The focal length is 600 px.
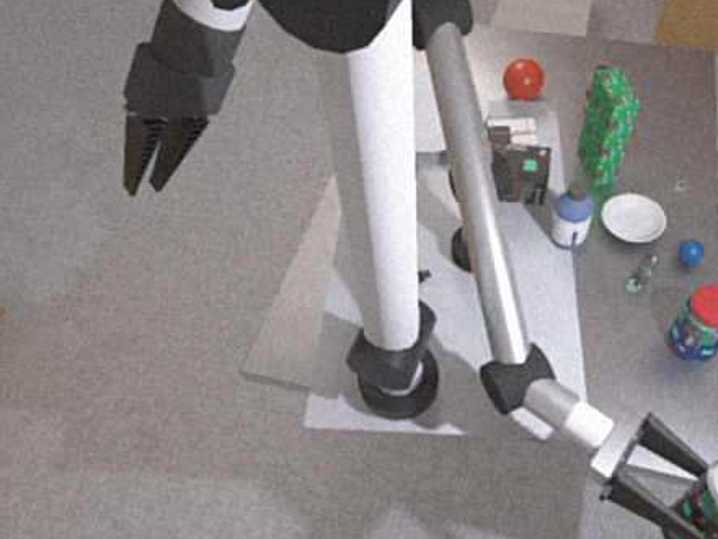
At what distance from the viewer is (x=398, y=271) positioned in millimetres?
566

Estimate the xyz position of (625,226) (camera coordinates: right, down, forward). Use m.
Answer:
(0.438, -0.071, 0.944)

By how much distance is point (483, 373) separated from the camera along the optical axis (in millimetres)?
696

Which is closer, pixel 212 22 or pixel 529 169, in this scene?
pixel 212 22

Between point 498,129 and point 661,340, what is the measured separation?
465 millimetres

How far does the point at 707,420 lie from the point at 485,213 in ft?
1.36

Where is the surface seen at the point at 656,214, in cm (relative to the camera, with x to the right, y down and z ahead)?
(48.7, -8.9, 93.7)

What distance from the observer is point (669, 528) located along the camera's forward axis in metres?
0.58

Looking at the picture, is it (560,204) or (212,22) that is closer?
(212,22)

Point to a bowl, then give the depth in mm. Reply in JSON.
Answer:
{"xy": [633, 218], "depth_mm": 951}

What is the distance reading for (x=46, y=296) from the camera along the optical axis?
2.02 metres

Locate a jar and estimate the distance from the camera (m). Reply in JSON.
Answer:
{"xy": [705, 322], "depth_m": 0.728}

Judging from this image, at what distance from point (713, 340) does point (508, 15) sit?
182.4cm

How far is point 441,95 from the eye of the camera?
0.71 meters

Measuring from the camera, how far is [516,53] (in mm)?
1235

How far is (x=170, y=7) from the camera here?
0.52m

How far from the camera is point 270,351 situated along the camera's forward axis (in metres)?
0.91

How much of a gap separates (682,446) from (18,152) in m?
2.54

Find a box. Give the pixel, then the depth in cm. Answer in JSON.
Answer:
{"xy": [607, 126], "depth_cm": 89.5}
